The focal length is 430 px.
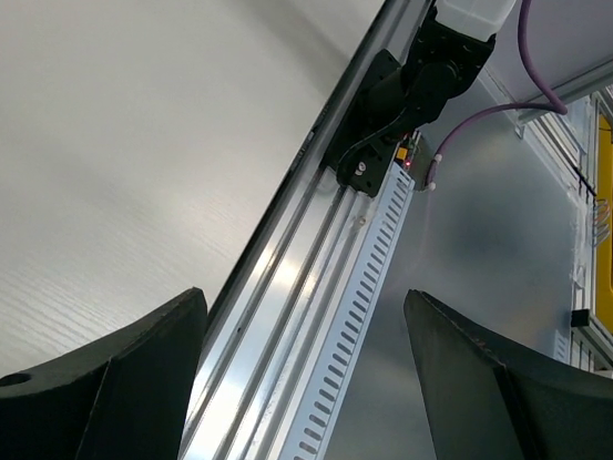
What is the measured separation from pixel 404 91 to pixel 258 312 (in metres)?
0.255

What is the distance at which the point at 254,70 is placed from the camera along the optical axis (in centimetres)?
40.9

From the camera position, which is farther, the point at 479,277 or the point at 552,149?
the point at 552,149

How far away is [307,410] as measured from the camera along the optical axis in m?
0.344

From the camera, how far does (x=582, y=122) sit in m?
0.935

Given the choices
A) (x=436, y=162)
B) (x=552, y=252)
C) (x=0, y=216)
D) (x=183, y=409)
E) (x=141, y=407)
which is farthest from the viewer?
(x=552, y=252)

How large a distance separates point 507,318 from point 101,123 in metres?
0.515

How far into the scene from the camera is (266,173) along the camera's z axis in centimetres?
38.5

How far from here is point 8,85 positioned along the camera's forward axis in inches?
10.99

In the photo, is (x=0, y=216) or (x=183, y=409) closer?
(x=183, y=409)

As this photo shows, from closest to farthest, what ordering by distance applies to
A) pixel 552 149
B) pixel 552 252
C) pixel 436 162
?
pixel 436 162 → pixel 552 252 → pixel 552 149

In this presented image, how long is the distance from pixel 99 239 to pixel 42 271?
3.8 centimetres

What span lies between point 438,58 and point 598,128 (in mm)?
832

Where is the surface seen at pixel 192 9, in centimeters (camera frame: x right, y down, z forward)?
(-10.0, -19.3, 38.4)

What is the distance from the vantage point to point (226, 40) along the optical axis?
15.70 inches

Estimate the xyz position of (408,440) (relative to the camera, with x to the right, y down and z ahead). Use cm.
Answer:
(9.7, 20.1, 40.0)

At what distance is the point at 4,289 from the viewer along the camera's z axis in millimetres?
249

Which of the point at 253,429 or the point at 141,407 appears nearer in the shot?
the point at 141,407

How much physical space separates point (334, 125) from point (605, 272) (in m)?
2.348

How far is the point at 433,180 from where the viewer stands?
0.529 m

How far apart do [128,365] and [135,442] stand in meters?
0.018

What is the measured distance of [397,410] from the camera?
1.318 feet

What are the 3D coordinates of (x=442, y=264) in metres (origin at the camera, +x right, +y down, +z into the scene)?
(0.160, 0.041, 0.503)
